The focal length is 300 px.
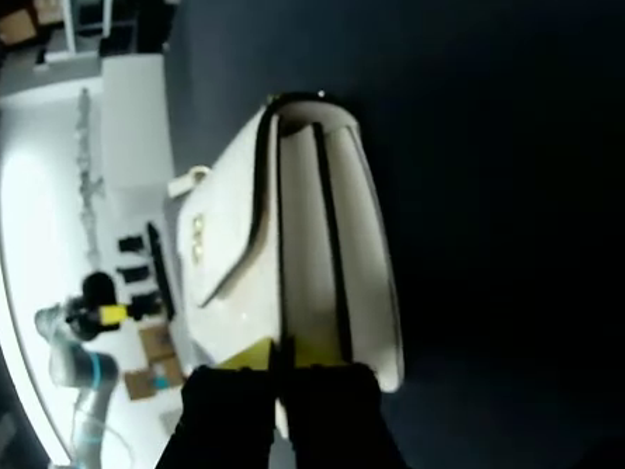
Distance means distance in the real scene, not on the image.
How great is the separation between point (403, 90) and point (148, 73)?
0.632m

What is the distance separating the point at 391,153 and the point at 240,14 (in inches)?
7.91

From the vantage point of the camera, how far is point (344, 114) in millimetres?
127

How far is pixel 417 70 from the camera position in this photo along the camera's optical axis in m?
0.098

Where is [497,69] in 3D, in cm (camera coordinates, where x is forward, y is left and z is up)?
(7.2, -6.2, 5.2)

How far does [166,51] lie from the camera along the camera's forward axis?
0.507 metres

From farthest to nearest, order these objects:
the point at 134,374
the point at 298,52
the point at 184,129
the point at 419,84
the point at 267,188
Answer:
the point at 134,374, the point at 184,129, the point at 298,52, the point at 267,188, the point at 419,84

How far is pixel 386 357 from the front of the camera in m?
0.130

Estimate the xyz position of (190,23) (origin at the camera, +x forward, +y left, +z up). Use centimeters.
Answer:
(33.6, 17.3, 31.6)

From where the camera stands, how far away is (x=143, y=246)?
198.4 cm

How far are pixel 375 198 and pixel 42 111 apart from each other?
11.880 feet

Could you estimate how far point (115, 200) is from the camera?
1.808 ft

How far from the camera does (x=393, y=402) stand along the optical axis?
0.139m

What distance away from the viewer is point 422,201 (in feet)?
0.366

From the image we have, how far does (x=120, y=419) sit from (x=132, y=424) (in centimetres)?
14.8

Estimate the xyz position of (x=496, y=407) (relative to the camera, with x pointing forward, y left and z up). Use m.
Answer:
(0.088, -0.076, -0.069)

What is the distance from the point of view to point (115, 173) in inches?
18.46

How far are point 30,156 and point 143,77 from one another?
9.122 ft

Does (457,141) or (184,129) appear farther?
(184,129)

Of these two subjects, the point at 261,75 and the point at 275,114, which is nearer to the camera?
the point at 275,114

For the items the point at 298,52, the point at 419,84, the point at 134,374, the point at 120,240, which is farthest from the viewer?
the point at 134,374

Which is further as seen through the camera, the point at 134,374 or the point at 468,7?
the point at 134,374

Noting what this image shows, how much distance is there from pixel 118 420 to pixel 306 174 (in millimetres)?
3347
